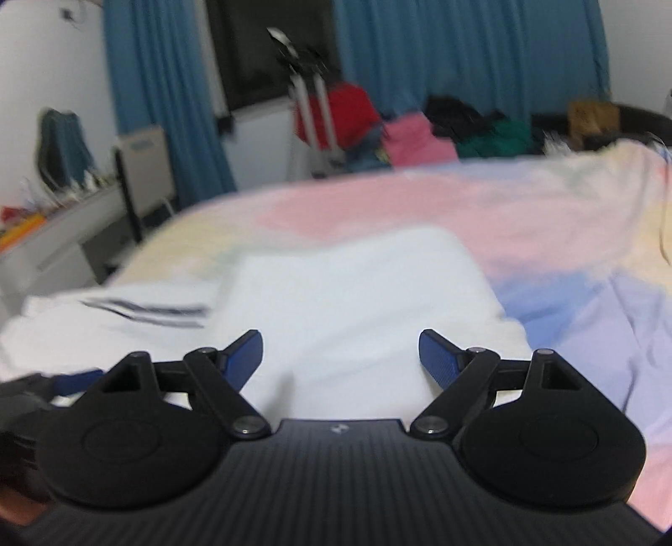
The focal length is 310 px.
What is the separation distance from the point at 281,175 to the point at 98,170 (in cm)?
116.8

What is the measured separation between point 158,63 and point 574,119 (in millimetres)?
2336

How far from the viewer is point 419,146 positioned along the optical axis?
4.154 feet

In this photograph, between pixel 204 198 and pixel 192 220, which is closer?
pixel 192 220

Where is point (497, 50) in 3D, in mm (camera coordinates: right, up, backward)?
(814, 1123, -1215)

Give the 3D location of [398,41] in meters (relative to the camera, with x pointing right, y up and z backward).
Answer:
(0.283, 1.125, -1.278)

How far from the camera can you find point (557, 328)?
23.6cm

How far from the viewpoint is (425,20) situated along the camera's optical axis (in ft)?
3.95

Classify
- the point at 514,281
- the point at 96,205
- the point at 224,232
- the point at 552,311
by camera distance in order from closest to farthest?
the point at 552,311
the point at 514,281
the point at 224,232
the point at 96,205

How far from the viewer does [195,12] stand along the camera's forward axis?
1240 millimetres

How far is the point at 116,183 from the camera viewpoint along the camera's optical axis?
1198 mm

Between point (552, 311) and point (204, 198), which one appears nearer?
point (552, 311)

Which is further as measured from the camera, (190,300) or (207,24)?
(207,24)

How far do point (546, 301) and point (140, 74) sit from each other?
222.1 centimetres

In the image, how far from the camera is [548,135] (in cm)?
125.9

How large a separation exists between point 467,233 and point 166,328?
396 millimetres

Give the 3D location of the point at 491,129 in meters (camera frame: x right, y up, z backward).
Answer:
(0.631, 0.567, -1.138)

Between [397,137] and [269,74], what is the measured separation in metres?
0.91

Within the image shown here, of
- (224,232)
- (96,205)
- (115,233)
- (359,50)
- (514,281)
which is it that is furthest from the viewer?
(115,233)

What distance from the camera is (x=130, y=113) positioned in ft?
4.94

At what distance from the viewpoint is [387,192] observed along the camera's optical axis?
1.838ft

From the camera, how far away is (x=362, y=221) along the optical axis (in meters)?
0.50

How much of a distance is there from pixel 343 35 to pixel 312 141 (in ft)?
2.25
